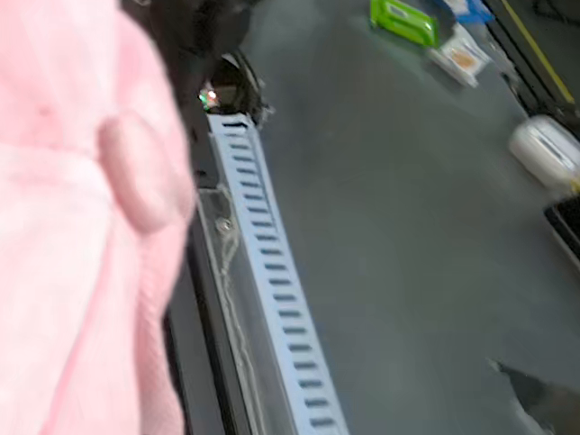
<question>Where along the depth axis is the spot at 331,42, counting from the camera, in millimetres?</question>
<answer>~658mm</answer>
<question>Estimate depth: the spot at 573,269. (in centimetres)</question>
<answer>~65.5cm</answer>
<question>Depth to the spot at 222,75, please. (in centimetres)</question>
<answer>~53.6cm</answer>
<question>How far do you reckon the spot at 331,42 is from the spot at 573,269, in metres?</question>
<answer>~0.285m</answer>
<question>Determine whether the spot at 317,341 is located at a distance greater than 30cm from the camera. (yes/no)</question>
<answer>yes</answer>
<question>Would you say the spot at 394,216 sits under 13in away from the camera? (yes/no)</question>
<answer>no</answer>
